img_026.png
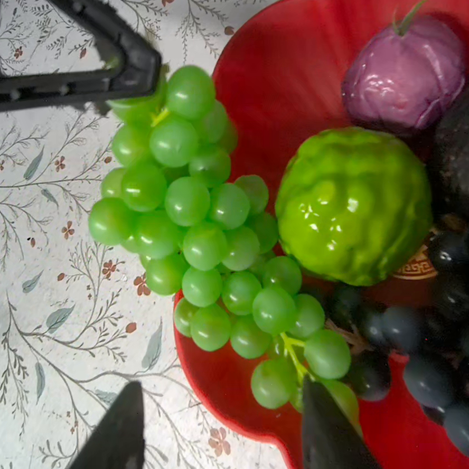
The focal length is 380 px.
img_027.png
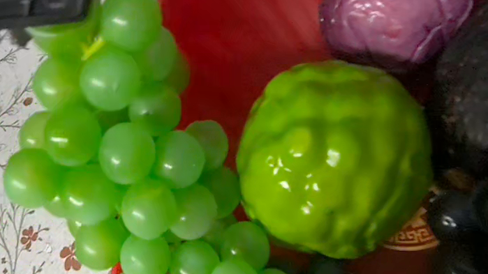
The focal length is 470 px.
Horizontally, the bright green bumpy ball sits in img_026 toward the right.
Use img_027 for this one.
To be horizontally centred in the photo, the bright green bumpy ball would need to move left.
